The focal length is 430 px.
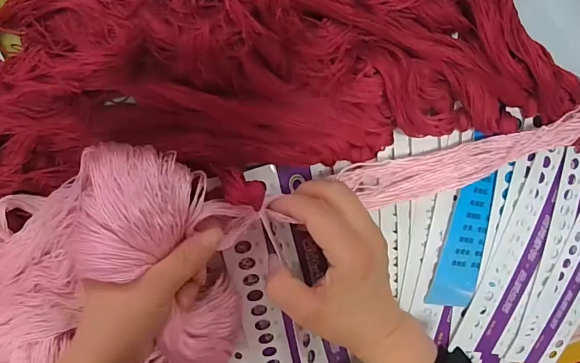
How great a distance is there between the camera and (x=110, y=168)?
0.752 feet

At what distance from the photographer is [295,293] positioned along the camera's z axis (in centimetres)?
24.7

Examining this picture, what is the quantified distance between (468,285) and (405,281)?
57 mm

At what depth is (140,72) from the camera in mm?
251

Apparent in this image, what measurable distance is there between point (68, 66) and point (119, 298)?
0.440ft

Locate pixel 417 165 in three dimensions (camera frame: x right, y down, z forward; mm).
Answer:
(84, -12, 276)

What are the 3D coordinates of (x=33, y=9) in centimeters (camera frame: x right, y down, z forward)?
(-15.5, -11.4, 21.8)

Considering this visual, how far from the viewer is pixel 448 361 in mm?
253

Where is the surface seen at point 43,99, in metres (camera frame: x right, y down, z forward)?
(-0.147, -0.054, 0.226)

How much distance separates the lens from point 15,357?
10.50 inches

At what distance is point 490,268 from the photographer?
31.5 cm

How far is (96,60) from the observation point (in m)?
0.213

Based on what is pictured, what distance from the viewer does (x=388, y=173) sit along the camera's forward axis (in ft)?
0.900

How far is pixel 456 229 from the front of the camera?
0.991ft
